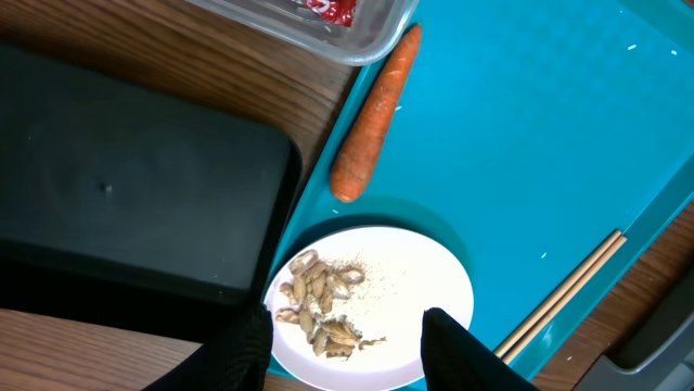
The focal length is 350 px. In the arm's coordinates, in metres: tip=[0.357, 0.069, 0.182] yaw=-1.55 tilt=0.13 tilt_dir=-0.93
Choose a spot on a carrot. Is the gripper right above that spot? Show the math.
Carrot: at (360, 152)
Spot straight below the gripper: (322, 153)
Gap right in the image: about 0.026 m
Gap up in the image: about 0.004 m
Image right, in the arm's axes = (cos(yaw), sin(yaw)) = (cos(-1.55), sin(-1.55)) = (0.021, -1.000)
Image up, in the arm's axes = (-sin(yaw), cos(yaw)) = (1.000, 0.021)
Move = gap right * image right + gap up * image up = 0.026 * (0.021, -1.000) + 0.004 * (1.000, 0.021) = (0.005, -0.026) m
New position = tip + move = (0.357, 0.069) + (0.005, -0.026) = (0.362, 0.043) m
Distance to move = sqrt(0.005^2 + (-0.026)^2) = 0.026 m
Lined up (within 0.02 m)? 0.026 >= 0.02, so no
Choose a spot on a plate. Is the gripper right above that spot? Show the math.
Plate: at (418, 280)
Spot straight below the gripper: (322, 153)
Gap right in the image: about 0.083 m
Gap up in the image: about -0.118 m
Image right, in the arm's axes = (cos(yaw), sin(yaw)) = (cos(-1.55), sin(-1.55)) = (0.021, -1.000)
Image up, in the arm's axes = (-sin(yaw), cos(yaw)) = (1.000, 0.021)
Move = gap right * image right + gap up * image up = 0.083 * (0.021, -1.000) + (-0.118) * (1.000, 0.021) = (-0.116, -0.085) m
New position = tip + move = (0.357, 0.069) + (-0.116, -0.085) = (0.241, -0.016) m
Distance to move = sqrt((-0.116)^2 + (-0.085)^2) = 0.144 m
Lined up (within 0.02 m)? 0.144 >= 0.02, so no
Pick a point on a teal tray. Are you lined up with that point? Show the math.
Teal tray: at (538, 151)
Spot straight below the gripper: (322, 153)
Gap right in the image: about 0.173 m
Gap up in the image: about -0.004 m
Image right, in the arm's axes = (cos(yaw), sin(yaw)) = (cos(-1.55), sin(-1.55)) = (0.021, -1.000)
Image up, in the arm's axes = (-sin(yaw), cos(yaw)) = (1.000, 0.021)
Move = gap right * image right + gap up * image up = 0.173 * (0.021, -1.000) + (-0.004) * (1.000, 0.021) = (0.000, -0.173) m
New position = tip + move = (0.357, 0.069) + (0.000, -0.173) = (0.357, -0.104) m
Distance to move = sqrt(0.000^2 + (-0.173)^2) = 0.173 m
Lined up (within 0.02 m)? 0.173 >= 0.02, so no
